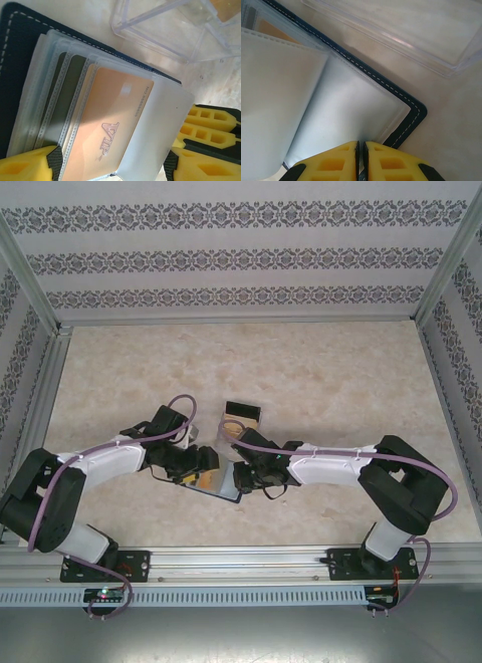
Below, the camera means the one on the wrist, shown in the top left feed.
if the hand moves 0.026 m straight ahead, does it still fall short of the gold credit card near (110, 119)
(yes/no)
No.
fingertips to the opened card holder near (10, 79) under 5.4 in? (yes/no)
Yes.
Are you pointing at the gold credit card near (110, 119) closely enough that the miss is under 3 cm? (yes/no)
Yes.
